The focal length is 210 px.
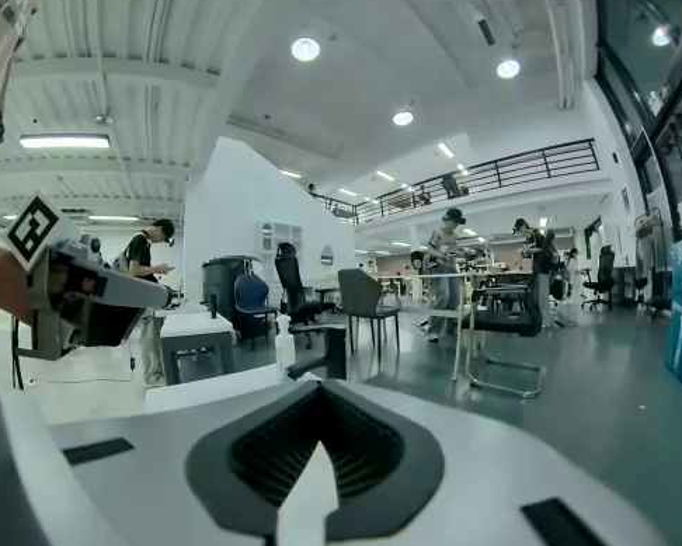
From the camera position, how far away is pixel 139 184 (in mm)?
2743

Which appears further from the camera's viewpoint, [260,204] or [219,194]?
[260,204]

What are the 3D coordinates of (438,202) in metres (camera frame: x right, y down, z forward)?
(2.722, -1.941, 5.514)

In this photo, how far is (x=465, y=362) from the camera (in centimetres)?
159.0

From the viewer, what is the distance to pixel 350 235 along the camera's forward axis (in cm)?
593.6

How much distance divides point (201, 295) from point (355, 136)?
264.86 inches

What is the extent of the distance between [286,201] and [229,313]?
280.9 centimetres

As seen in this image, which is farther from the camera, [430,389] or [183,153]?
[183,153]

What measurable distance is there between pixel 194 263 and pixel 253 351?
59.88 inches

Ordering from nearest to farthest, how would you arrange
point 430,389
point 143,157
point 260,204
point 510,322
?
point 510,322 < point 430,389 < point 143,157 < point 260,204

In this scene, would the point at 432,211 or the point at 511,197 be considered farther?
the point at 432,211

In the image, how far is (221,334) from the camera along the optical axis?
3.513 ft

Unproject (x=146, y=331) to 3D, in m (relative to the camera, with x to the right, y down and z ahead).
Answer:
(-1.756, 0.538, 1.431)

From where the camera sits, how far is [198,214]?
8.543 ft

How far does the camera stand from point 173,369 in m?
0.880

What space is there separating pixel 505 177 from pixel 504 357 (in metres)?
5.189

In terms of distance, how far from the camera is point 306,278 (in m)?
4.540

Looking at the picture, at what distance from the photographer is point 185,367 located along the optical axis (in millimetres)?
1198

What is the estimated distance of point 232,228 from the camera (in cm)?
320.1

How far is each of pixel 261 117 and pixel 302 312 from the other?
6118 mm

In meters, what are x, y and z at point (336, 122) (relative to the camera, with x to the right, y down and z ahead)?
(-0.081, -4.670, 5.795)

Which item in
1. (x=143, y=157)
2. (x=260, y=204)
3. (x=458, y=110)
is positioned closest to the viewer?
(x=143, y=157)

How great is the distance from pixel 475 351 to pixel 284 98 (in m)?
6.708
